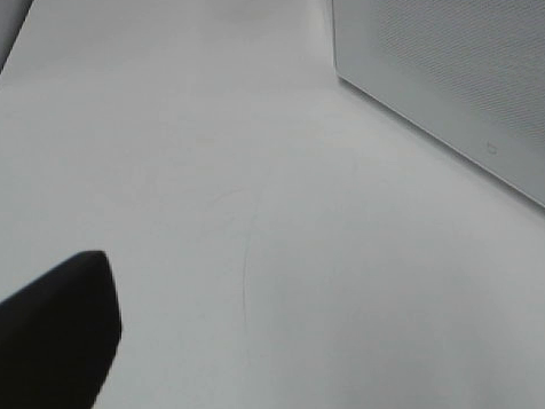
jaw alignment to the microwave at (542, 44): right by 4.4 inches and up by 1.1 inches
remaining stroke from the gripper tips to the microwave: 8.1 inches
